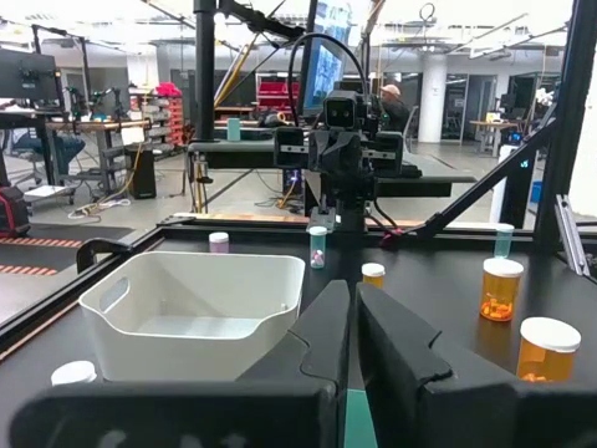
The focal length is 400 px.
The spot at pixel [557, 151] lies at roughly 0.66m from the camera.
In camera coordinates, the spot at pixel [31, 151] has a depth of 3.50m.
The straight-line distance between the spot at pixel [66, 146] and the spot at pixel [31, 151] is 0.26m.
From the spot at pixel [557, 151] to the spot at pixel [464, 28] it is 3.44m.
